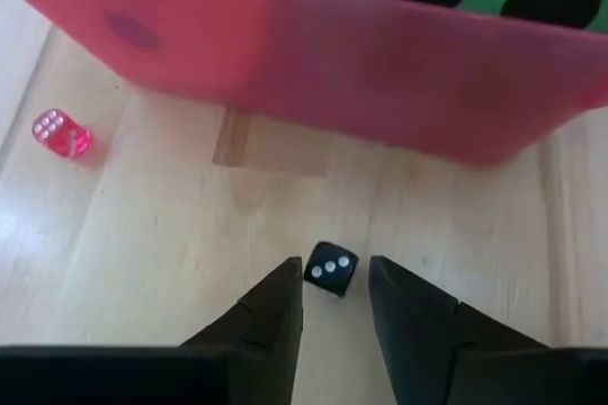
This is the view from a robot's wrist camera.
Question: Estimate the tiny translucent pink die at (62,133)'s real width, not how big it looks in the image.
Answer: 1.4cm

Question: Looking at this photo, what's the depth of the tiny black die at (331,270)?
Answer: 11.1cm

